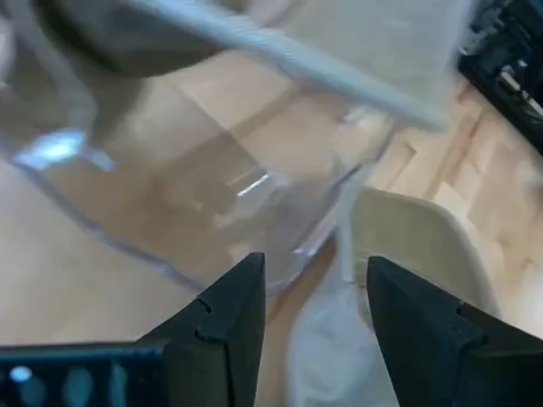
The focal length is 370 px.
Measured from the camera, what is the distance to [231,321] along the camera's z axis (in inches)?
2.59

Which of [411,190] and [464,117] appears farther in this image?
[464,117]

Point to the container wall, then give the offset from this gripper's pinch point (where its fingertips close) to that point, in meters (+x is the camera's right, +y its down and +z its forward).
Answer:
(207,215), offset (-0.059, -0.012, 0.150)

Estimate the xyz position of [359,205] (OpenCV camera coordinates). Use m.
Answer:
(0.078, 0.002, 0.322)

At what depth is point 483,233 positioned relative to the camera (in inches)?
16.07

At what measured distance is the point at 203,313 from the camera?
0.226 ft

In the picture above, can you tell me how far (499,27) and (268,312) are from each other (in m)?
0.572

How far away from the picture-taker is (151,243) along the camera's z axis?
23.1 cm

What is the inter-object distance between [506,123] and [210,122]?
566mm

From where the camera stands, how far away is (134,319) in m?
0.204

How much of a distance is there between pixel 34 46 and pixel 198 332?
0.275 m

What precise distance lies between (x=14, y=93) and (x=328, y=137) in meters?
0.256

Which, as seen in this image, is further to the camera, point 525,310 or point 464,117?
point 464,117

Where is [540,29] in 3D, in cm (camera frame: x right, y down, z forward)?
(38.1, -24.6, 49.9)

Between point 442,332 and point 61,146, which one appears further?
point 61,146

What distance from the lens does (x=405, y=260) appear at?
32.4 centimetres

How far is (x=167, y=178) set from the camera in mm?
260

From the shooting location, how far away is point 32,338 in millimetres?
180
